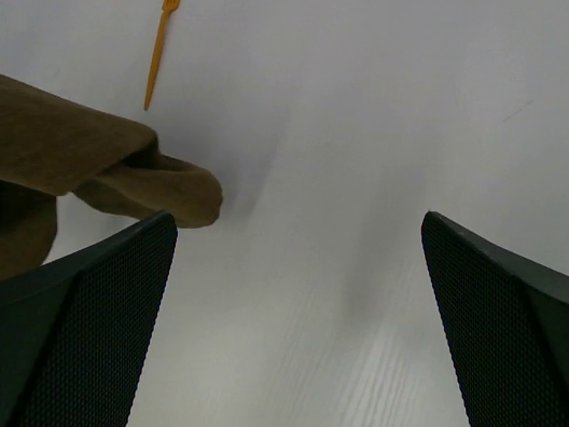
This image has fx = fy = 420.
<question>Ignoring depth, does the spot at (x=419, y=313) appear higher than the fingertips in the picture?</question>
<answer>no</answer>
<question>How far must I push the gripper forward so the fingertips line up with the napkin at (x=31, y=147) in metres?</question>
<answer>0.066</answer>
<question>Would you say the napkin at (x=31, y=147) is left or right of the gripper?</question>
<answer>left</answer>
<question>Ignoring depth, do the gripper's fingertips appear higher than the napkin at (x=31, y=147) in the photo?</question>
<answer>no</answer>
